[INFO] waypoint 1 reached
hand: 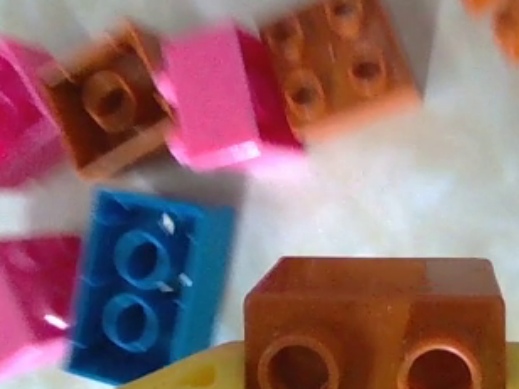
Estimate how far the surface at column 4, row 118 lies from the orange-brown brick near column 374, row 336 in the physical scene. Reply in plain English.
The direct distance between the orange-brown brick near column 374, row 336 and the surface at column 4, row 118 works out to 15.3 centimeters.
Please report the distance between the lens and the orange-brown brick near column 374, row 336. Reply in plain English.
The orange-brown brick near column 374, row 336 appears at a camera distance of 7.1 centimeters.
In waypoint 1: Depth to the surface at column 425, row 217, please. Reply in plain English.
In camera coordinates, the surface at column 425, row 217 has a depth of 17.0 centimeters.
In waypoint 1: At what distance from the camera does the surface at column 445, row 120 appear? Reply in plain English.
The surface at column 445, row 120 has a depth from the camera of 16.8 centimeters.
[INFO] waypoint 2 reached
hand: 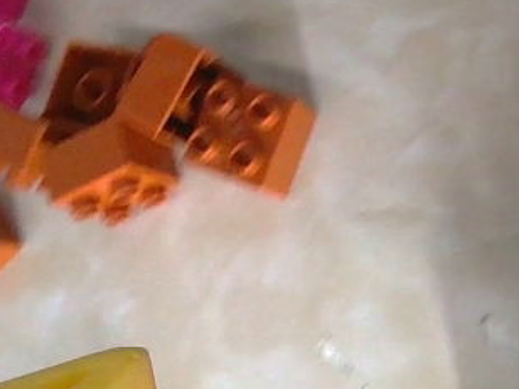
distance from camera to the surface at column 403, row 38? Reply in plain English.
The z-distance from the camera to the surface at column 403, row 38 is 21.7 centimeters.
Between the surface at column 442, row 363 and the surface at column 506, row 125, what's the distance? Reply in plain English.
Measured point to point, the surface at column 442, row 363 and the surface at column 506, row 125 are 7.4 centimeters apart.
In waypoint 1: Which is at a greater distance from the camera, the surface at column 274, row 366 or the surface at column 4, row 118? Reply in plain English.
Of the surface at column 274, row 366 and the surface at column 4, row 118, the more remote from the camera is the surface at column 4, row 118.
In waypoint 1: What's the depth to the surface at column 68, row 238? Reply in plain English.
The surface at column 68, row 238 sits 20.2 centimeters from the camera.
